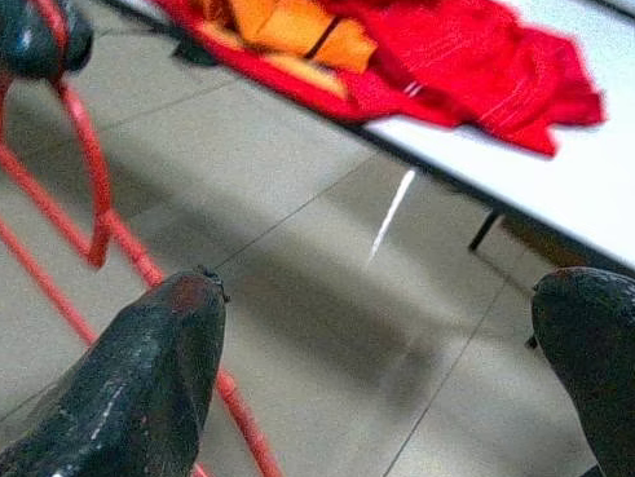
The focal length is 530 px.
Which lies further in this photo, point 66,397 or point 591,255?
point 591,255

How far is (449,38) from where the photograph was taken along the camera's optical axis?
494 millimetres

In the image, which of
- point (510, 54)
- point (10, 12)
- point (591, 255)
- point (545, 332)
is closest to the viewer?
point (545, 332)

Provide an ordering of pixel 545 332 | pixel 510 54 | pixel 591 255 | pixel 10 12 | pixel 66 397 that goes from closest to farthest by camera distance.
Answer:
pixel 66 397, pixel 545 332, pixel 10 12, pixel 591 255, pixel 510 54

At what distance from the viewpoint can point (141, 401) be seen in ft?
0.208

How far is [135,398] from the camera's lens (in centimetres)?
6.3

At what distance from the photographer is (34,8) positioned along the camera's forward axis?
7.17 inches

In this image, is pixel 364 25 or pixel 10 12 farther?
pixel 364 25

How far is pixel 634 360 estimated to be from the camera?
0.072 m

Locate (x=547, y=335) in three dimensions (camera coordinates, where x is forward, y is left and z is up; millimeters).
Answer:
(95, -43, -18)

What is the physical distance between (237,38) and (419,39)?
0.544ft

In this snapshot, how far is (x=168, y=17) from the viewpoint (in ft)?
1.540

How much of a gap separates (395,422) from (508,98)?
0.726m

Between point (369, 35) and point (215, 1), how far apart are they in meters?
0.136

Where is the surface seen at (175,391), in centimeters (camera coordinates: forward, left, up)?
(7.4, 2.0, -2.1)

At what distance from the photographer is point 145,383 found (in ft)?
0.213

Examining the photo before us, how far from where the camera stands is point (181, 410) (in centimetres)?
7.7

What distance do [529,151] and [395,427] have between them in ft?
2.302

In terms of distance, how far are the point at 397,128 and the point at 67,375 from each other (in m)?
0.391

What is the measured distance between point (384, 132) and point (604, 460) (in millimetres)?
364

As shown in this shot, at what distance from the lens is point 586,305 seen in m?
0.083

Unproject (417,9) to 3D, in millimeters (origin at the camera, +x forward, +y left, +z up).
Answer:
(503, -97, 223)

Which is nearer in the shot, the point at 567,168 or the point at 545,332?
the point at 545,332
